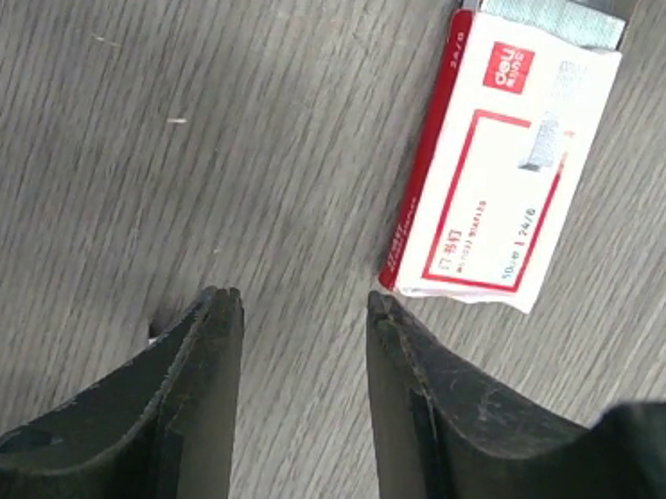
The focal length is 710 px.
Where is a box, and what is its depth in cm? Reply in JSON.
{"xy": [532, 56], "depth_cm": 15.7}
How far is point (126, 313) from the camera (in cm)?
17.2
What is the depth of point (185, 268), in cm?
17.1
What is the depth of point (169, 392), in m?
0.091
